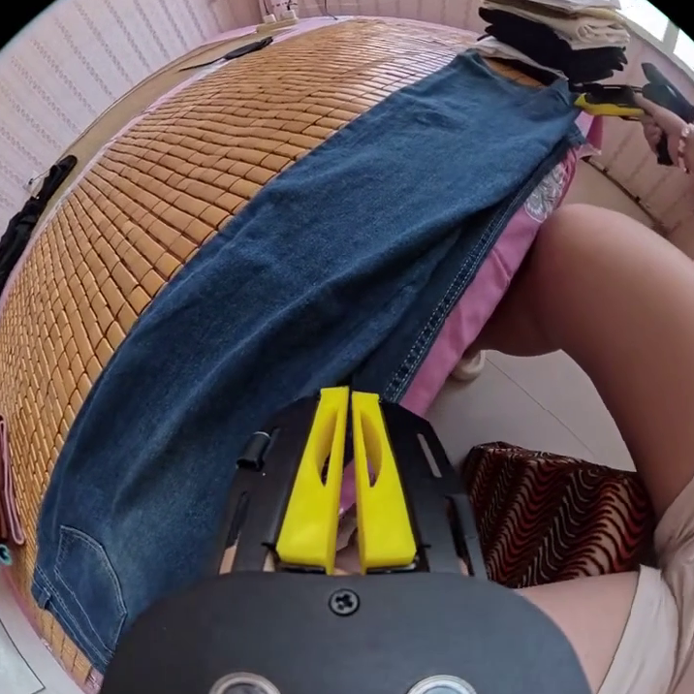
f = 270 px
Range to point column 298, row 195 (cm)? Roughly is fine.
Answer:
It's about 26 centimetres away.
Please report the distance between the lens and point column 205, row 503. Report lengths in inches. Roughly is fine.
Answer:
I'd say 7 inches.
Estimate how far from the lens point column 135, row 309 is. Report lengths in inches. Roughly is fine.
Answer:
Depth: 10 inches.
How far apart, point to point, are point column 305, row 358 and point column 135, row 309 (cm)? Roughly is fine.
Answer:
Approximately 22 centimetres.
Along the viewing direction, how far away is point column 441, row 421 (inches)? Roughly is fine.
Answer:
Looks like 28 inches.
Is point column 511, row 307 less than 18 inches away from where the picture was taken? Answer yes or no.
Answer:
yes
